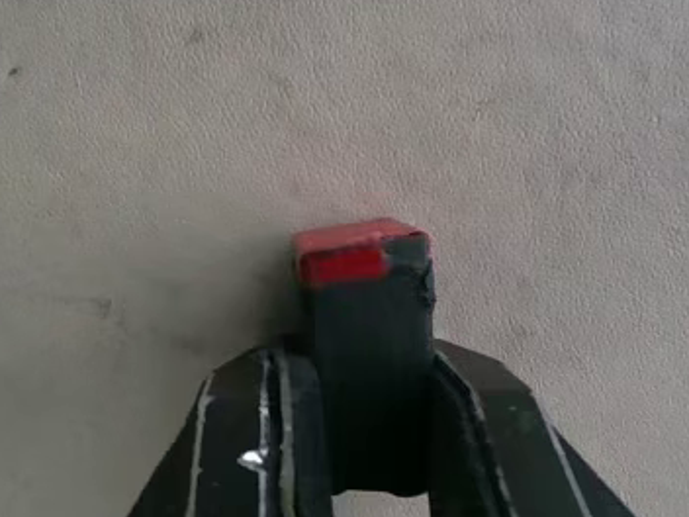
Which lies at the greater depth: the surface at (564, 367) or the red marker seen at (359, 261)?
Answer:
Farther: the surface at (564, 367)
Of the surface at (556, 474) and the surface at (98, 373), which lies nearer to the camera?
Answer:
The surface at (556, 474) is in front.
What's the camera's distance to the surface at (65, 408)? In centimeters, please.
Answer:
Close to 10.3 cm.
